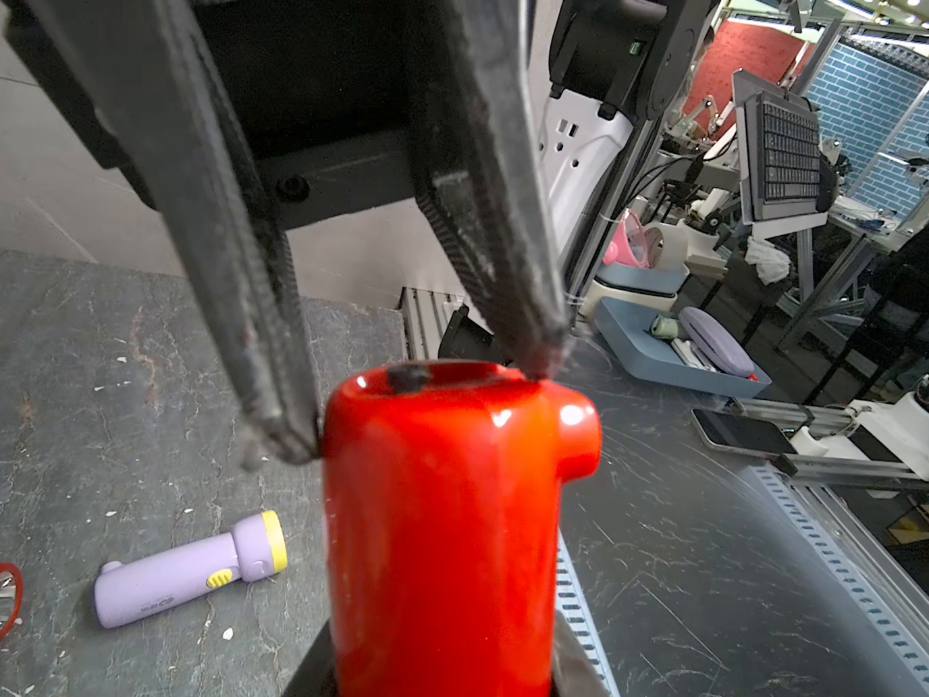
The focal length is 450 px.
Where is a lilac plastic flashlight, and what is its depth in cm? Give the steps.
Position in the image: (154, 583)
Edge pixels: (181, 546), (197, 596)
Apparent size = √((197 - 181)² + (596 - 546)²) = 52 px
True size ≈ 3.6 cm
Depth = focal length × true size / apparent size = 450 × 3.6 / 52 = 31.2 cm
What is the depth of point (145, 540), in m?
0.365
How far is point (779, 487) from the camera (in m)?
0.615
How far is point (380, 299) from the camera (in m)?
0.782
